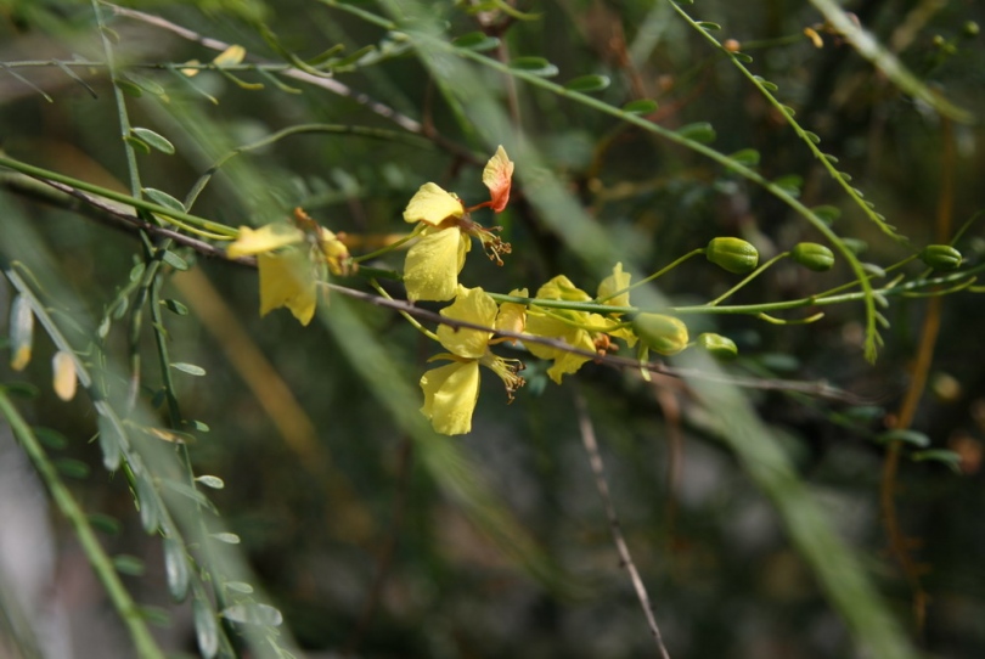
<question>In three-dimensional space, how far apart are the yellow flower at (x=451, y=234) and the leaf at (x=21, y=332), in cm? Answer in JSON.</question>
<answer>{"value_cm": 5.7}</answer>
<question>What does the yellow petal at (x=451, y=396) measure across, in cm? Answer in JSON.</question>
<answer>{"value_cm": 0.8}</answer>
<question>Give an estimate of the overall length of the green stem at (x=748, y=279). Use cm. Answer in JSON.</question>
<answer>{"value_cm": 1.3}</answer>
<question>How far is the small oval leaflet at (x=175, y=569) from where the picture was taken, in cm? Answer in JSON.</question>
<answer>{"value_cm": 16.0}</answer>
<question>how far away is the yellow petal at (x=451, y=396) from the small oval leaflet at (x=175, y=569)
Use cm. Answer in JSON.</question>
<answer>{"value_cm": 4.6}</answer>
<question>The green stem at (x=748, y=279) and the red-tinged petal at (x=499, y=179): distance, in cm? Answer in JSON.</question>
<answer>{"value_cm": 3.8}</answer>
